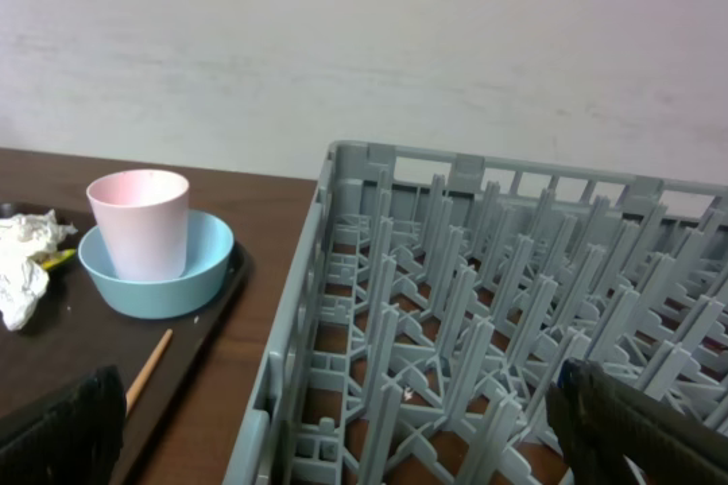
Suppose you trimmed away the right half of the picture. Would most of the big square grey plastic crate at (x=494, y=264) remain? no
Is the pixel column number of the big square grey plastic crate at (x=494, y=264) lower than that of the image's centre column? no
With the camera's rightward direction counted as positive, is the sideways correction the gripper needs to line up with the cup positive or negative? negative
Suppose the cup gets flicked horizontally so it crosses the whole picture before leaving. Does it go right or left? right
